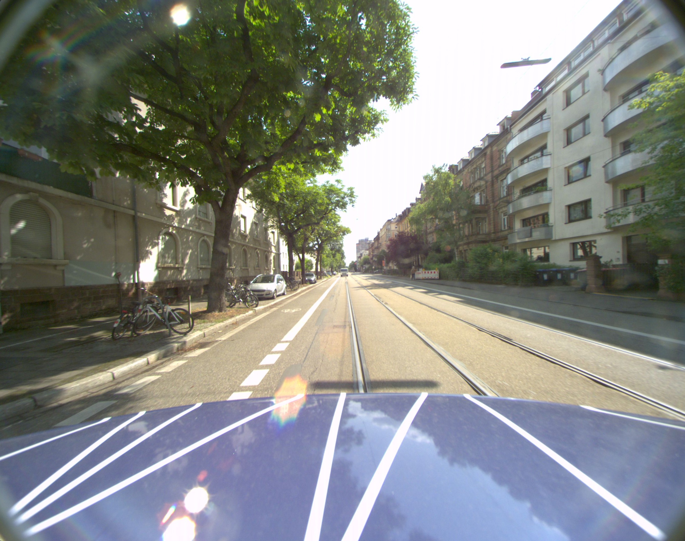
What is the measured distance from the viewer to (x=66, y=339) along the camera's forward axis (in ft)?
20.0

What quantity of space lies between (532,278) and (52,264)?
22661 mm

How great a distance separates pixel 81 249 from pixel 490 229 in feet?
108

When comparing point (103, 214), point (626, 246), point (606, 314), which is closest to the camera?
point (606, 314)

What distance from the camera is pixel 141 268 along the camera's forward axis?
1047 cm

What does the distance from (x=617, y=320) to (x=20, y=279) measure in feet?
55.5

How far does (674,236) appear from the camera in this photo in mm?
7607

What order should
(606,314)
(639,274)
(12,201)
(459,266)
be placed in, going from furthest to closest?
1. (459,266)
2. (639,274)
3. (606,314)
4. (12,201)

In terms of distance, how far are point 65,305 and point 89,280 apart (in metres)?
1.12

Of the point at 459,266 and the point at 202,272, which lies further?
the point at 459,266

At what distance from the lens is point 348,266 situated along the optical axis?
66735 millimetres

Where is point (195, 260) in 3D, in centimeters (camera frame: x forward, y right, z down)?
(1425, -877, -78)

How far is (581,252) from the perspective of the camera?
59.6ft

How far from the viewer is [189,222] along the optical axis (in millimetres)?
13810

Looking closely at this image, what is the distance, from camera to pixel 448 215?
2806 cm

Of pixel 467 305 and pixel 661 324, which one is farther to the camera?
pixel 467 305

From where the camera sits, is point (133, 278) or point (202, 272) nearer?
point (133, 278)

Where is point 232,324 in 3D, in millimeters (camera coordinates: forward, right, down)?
(7917, -3656, 1679)

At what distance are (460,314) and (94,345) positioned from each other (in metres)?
10.2

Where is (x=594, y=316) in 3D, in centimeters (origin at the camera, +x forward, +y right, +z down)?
(772, 803, 138)

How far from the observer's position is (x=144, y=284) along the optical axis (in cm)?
1060

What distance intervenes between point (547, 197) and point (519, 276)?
28.1 feet

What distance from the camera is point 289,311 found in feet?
34.9
